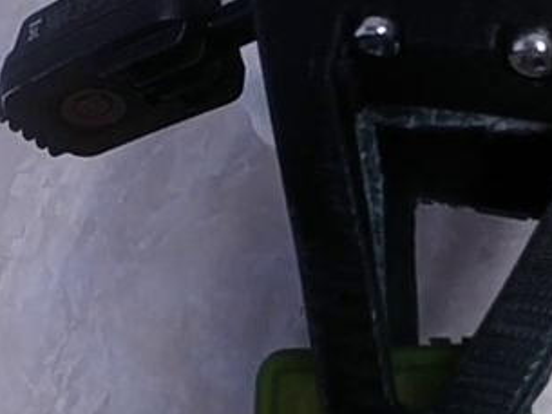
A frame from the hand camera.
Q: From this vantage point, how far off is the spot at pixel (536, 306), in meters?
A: 0.077
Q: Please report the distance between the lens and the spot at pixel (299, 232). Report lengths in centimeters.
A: 9.2
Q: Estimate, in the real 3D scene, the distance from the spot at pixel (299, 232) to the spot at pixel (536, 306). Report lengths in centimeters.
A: 3.5
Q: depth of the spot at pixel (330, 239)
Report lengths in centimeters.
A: 9.0
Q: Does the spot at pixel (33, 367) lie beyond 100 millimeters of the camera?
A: yep
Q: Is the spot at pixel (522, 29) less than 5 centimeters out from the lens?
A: nope
